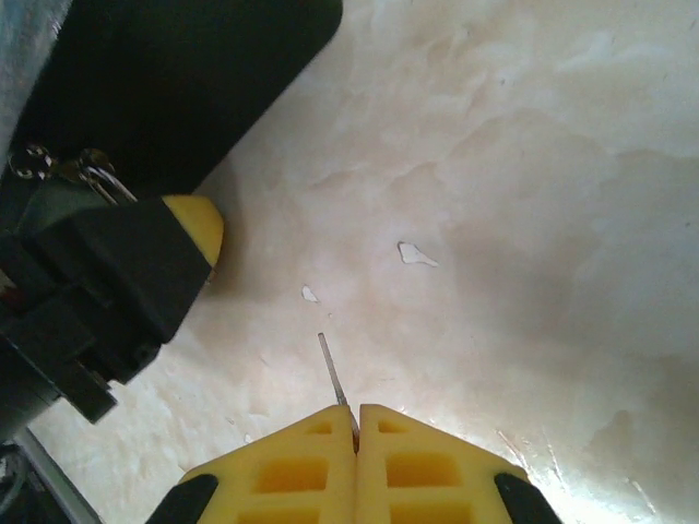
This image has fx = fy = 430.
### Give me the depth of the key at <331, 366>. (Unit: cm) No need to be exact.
17 centimeters

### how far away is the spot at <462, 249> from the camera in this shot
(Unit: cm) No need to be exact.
13 centimeters

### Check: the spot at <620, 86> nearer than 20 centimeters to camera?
Yes

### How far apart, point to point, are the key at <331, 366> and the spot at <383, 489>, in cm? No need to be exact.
11 centimeters

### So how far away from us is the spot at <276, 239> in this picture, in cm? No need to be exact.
19 centimeters

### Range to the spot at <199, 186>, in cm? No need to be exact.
23 centimeters

